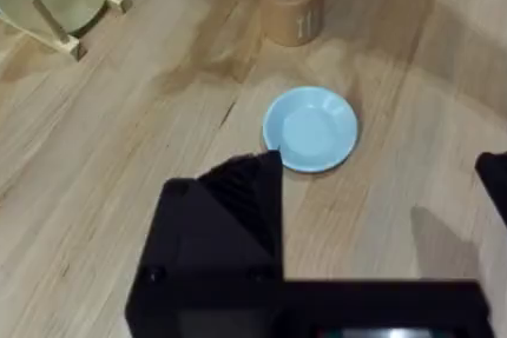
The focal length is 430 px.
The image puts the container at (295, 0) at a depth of three hundred fifty-nine millimetres.
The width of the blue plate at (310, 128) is seventy-nine millimetres.
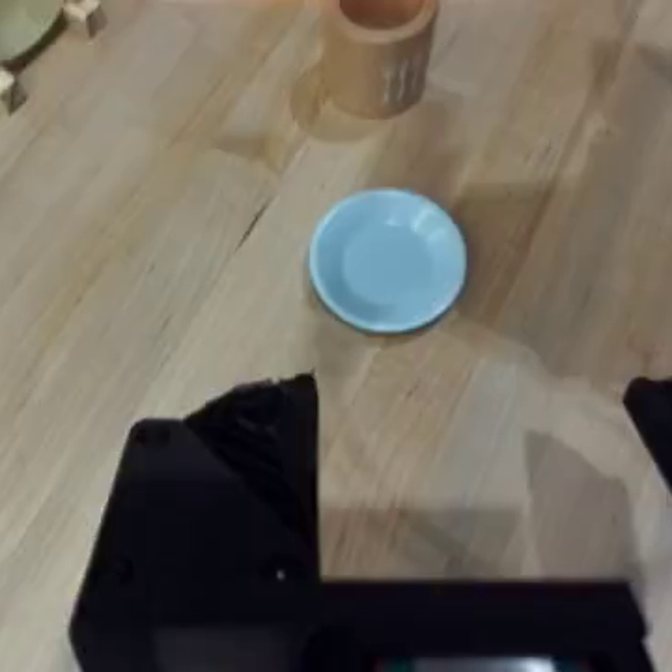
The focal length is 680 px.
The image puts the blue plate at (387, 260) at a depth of three hundred forty-nine millimetres.
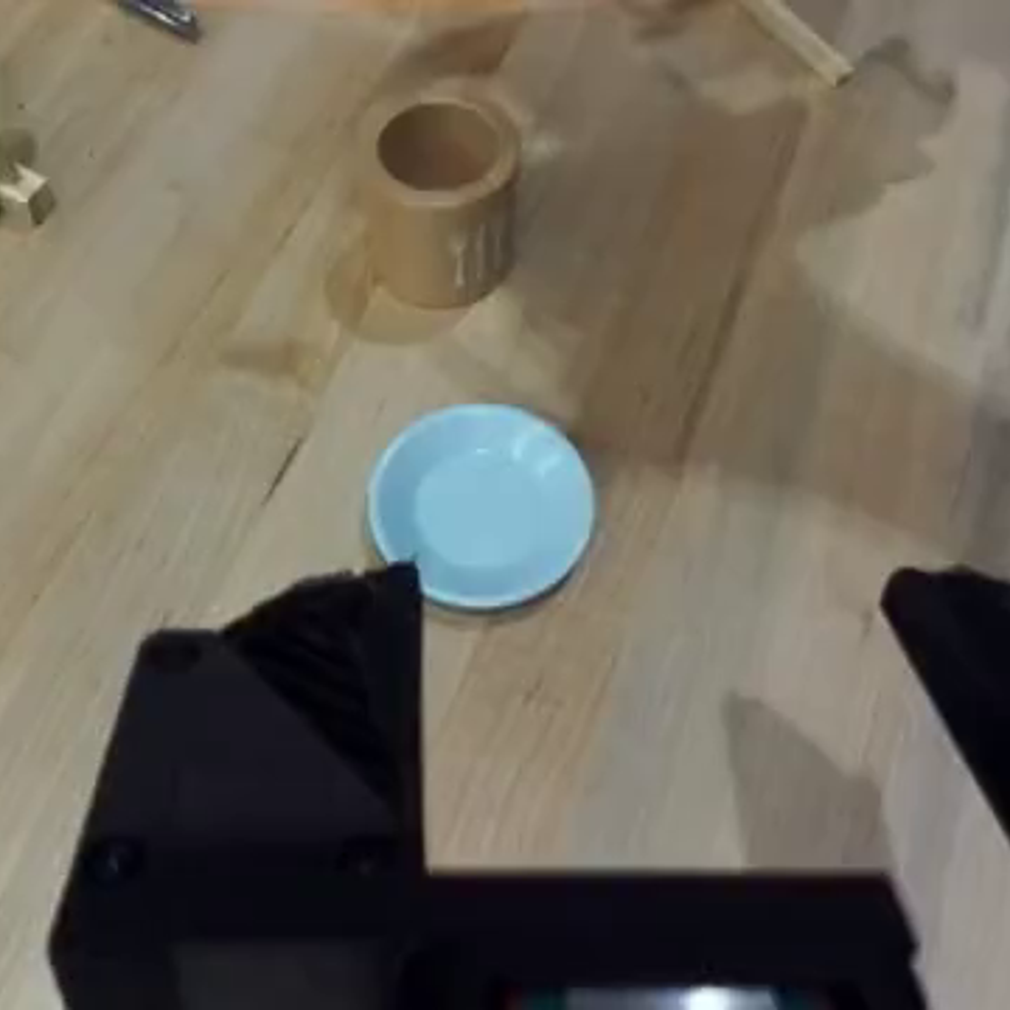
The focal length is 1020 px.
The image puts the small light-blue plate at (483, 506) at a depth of three hundred sixty-three millimetres.
